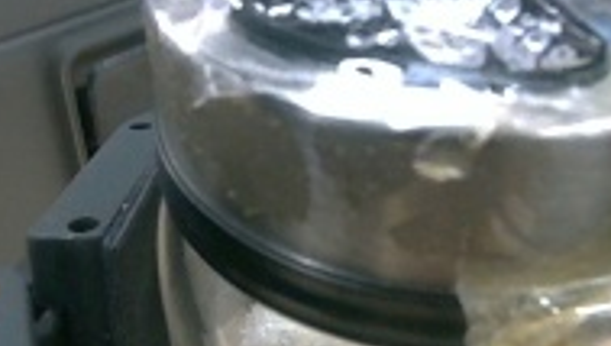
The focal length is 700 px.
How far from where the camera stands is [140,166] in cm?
8.6

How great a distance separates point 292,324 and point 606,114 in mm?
34

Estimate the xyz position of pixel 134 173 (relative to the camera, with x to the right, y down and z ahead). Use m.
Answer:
(-0.020, 0.000, 0.085)

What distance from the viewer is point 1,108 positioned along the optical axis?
187 mm

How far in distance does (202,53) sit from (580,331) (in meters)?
0.041

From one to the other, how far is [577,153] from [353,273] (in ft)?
0.070

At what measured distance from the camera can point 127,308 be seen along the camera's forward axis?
0.078 meters

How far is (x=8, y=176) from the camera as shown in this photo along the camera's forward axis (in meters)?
0.196

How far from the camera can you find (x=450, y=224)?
58 mm

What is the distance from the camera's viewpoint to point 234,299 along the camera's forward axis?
2.79 inches

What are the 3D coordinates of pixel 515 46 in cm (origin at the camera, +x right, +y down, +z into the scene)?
(1.9, -1.1, 6.1)

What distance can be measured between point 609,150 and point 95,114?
0.570 feet

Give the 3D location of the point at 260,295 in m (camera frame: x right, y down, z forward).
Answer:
(-0.004, 0.011, 0.068)

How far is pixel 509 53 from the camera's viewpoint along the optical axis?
0.060m

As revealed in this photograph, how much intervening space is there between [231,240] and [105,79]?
0.147 m

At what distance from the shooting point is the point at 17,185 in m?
0.200

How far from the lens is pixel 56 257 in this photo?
0.073 meters

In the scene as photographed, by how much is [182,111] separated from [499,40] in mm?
30
